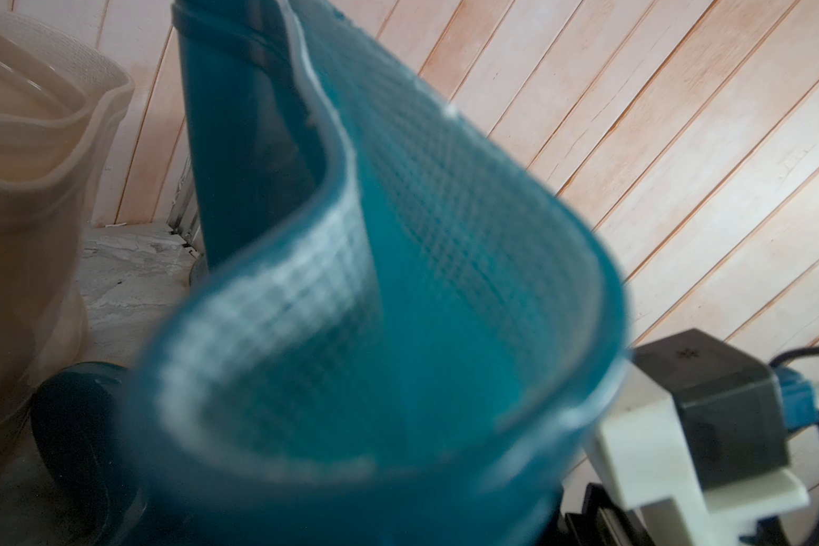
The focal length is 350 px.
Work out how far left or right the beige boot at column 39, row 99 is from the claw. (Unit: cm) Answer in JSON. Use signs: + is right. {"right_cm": -17.9}
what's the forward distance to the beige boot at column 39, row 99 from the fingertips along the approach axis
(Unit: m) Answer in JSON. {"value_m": 0.120}
